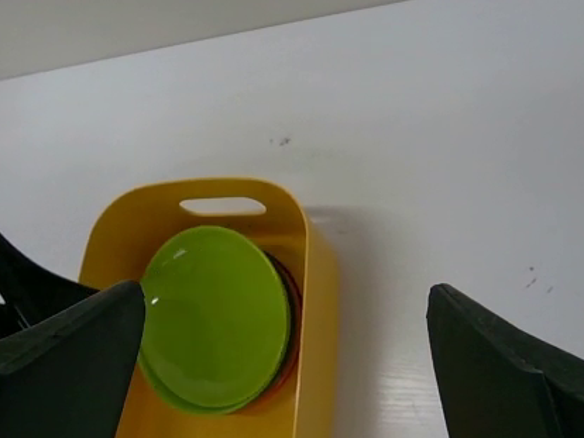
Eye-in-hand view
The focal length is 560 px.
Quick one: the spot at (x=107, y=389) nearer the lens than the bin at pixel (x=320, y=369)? Yes
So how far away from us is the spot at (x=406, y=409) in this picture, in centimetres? Roughly 45.0 cm
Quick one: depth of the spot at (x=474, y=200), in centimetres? Roughly 47.9 cm
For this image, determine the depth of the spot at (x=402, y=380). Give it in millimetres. Roughly 458 mm
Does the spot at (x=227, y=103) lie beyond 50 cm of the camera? Yes
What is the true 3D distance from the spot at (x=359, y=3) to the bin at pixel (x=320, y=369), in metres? Roughly 0.374 m
